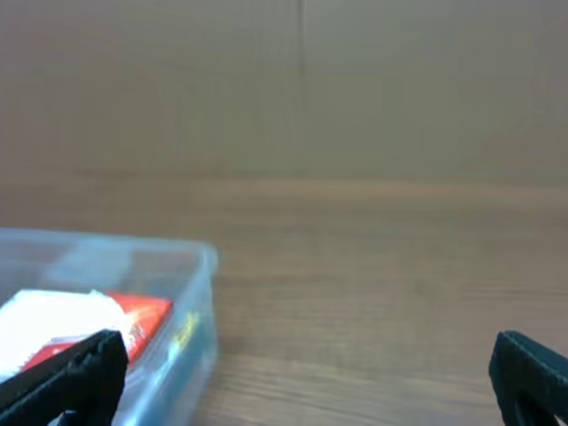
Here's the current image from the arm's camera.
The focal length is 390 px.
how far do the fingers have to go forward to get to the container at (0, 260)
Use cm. Projected onto the approach axis, the distance from the fingertips to the container at (0, 260) comes to 23.2 centimetres.
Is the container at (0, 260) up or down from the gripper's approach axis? For pointing at the container at (0, 260), the required vertical shift in the gripper's frame is down.
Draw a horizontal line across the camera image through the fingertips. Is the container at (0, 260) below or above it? The container at (0, 260) appears above the fingertips in the camera image.
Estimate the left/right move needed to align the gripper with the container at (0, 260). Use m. I need to move sideways to line up with the container at (0, 260), and the move is 0.286 metres to the left.
